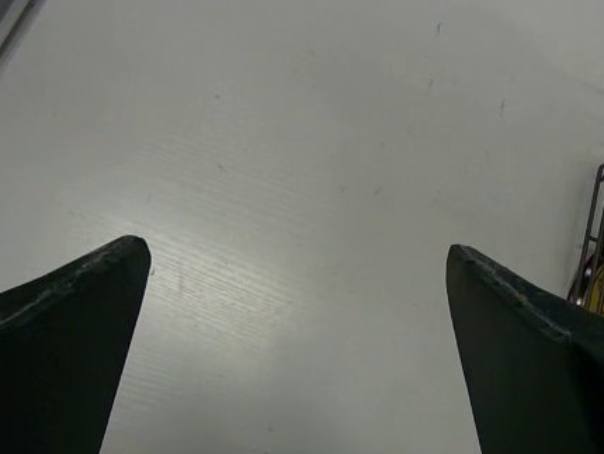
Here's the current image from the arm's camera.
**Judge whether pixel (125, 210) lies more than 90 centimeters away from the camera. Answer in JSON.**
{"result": false}

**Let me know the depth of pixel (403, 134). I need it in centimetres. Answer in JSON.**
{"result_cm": 42.8}

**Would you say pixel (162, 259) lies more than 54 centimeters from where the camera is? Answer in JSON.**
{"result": false}

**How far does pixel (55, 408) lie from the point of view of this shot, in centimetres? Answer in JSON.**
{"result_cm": 10.3}

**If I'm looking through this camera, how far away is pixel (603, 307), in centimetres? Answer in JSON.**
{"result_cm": 39.6}

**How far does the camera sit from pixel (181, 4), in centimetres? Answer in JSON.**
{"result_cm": 42.6}

